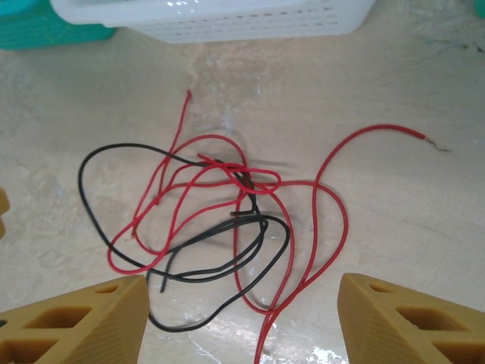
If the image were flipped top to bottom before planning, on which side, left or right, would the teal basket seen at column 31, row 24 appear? left
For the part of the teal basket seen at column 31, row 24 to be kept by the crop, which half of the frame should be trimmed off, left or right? right
